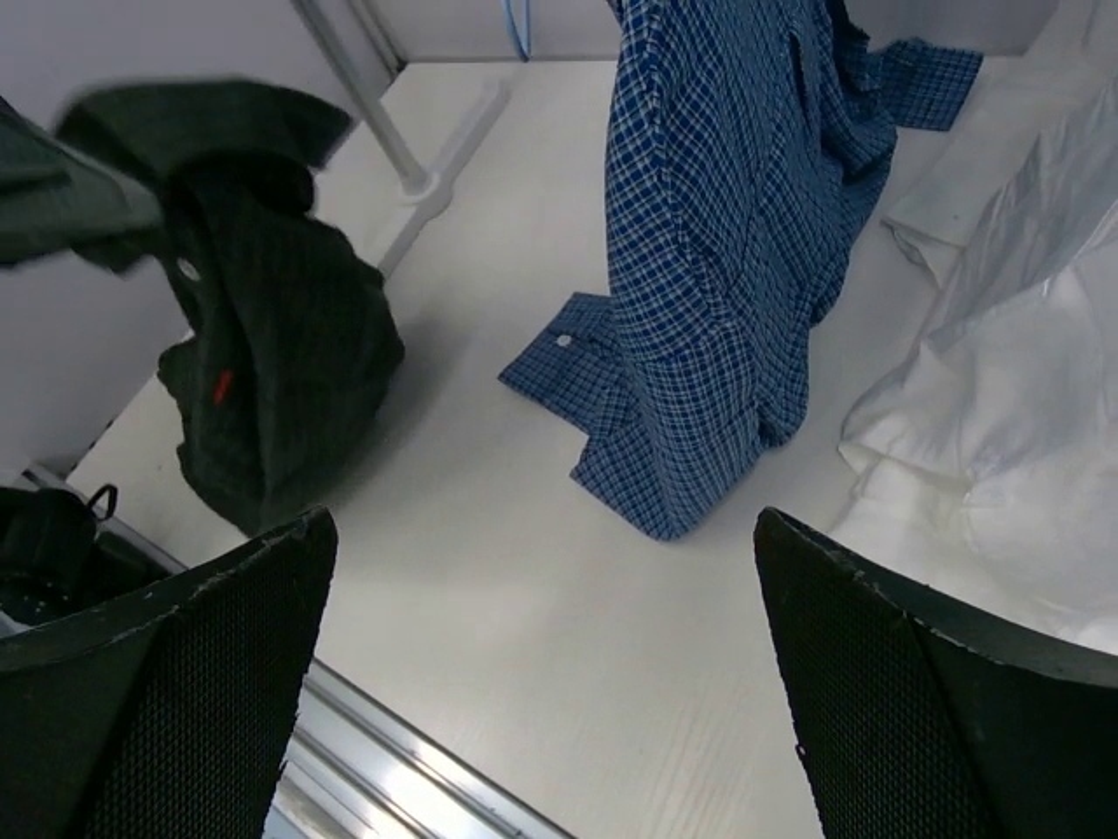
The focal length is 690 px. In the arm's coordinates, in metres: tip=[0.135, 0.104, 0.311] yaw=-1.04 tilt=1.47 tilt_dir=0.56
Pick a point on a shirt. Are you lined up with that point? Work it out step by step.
Shirt: at (755, 117)
Spot straight below the gripper: (728, 743)
Offset right in the image ≈ 0.075 m
Offset up in the image ≈ 0.224 m
Image right, in the arm's axes = (cos(yaw), sin(yaw)) = (cos(-1.04), sin(-1.04)) = (0.506, -0.862)
Image up, in the arm's axes = (-sin(yaw), cos(yaw)) = (0.862, 0.506)
Move = offset right · image right + offset up · image up = 0.075 · (0.506, -0.862) + 0.224 · (0.862, 0.506) = (0.231, 0.049) m
Target = tip + move = (0.135, 0.104) + (0.231, 0.049) = (0.366, 0.153) m
Distance to move = √(0.231² + 0.049²) = 0.236 m
Lined up (within 0.02 m)? 0.236 ≥ 0.02, so no
